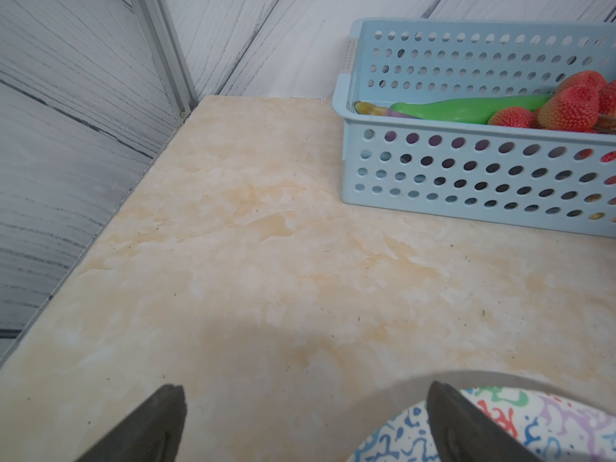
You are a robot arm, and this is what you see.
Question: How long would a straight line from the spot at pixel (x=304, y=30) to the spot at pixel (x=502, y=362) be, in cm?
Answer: 35.0cm.

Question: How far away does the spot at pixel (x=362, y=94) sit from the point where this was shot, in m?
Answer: 0.319m.

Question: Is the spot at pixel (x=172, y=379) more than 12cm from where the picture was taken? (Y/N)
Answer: Y.

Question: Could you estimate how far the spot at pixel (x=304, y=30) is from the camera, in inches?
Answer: 12.2in.

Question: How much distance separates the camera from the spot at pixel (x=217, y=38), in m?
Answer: 0.317m.

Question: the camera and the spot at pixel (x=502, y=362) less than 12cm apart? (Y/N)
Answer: N.

